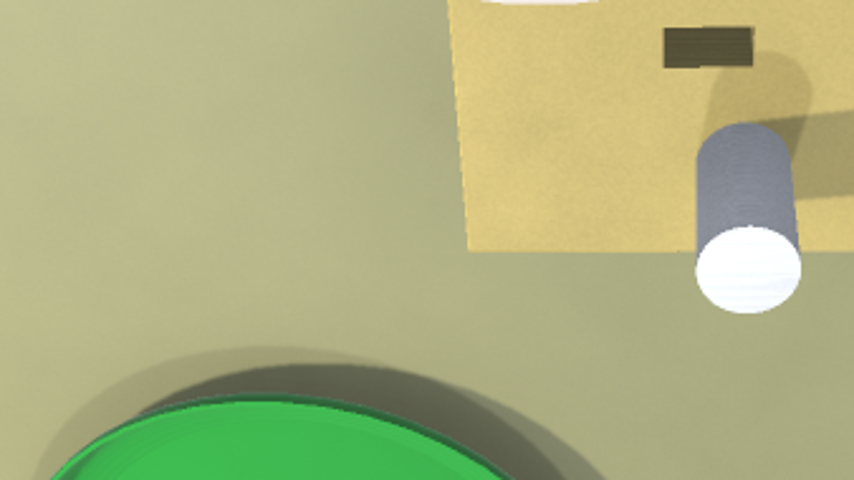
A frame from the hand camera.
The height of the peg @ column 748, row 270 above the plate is 0.032 metres.
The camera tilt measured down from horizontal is 57°.
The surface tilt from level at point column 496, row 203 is 0°.
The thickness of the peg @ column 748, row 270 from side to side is 0.015 metres.
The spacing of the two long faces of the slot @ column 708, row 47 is 0.007 metres.
